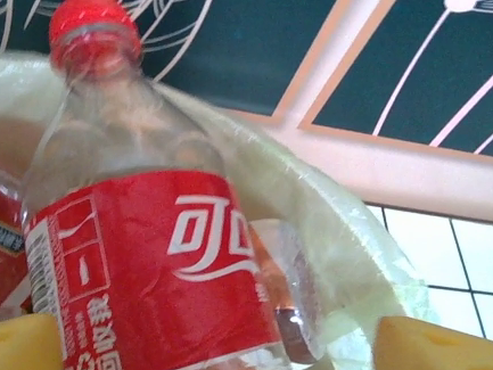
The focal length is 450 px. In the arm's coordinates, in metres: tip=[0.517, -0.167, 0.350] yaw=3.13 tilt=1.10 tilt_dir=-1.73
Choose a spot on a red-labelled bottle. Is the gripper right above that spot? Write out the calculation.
Red-labelled bottle: pixel (142, 264)
Going straight down, the gripper lands at: (210, 343)
Offset right in the picture ≈ -0.016 m
Offset up in the picture ≈ 0.017 m
Picture right, in the arm's axes = (cos(yaw), sin(yaw)) = (cos(3.13), sin(3.13)) = (-1.000, 0.012)
Picture up, in the arm's axes = (-sin(yaw), cos(yaw)) = (-0.012, -1.000)
Move = offset right · picture right + offset up · picture up = -0.016 · (-1.000, 0.012) + 0.017 · (-0.012, -1.000) = (0.016, -0.017) m
Goal = tip + move = (0.517, -0.167) + (0.016, -0.017) = (0.533, -0.184) m
Distance to move = √(0.016² + (-0.017)²) = 0.023 m
Lined up (within 0.02 m)? 0.023 ≥ 0.02, so no
